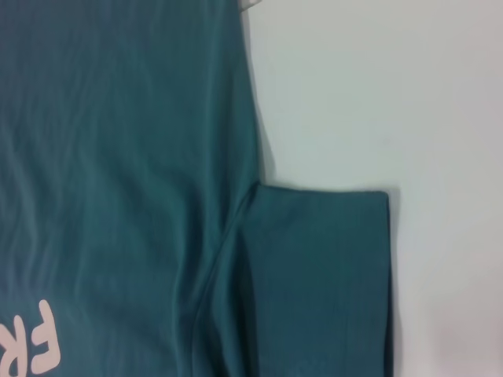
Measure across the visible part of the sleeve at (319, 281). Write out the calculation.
Actual size ≈ 10.3 cm
Edges: (211, 281), (389, 281)
Size in the image = 389 - 211 = 178 px
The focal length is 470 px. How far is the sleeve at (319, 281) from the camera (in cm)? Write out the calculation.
Depth = focal length × actual size / size in the image = 470 × 10.3 / 178 = 27.2 cm
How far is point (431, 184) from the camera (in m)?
0.24
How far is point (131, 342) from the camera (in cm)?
29.9
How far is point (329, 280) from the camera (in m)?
0.25
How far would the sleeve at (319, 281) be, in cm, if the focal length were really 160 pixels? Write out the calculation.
Depth = focal length × actual size / size in the image = 160 × 10.3 / 178 = 9.3 cm
